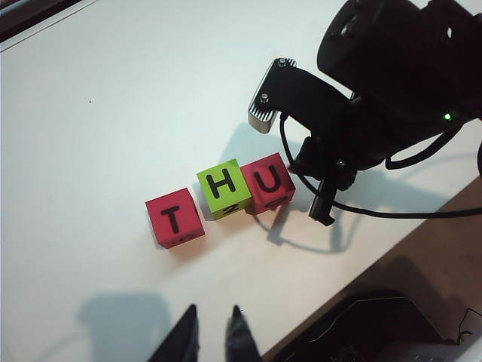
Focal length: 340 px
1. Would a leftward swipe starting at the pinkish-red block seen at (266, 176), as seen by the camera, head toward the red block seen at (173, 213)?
Yes
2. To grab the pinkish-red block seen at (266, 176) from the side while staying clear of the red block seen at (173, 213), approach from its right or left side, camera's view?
Right
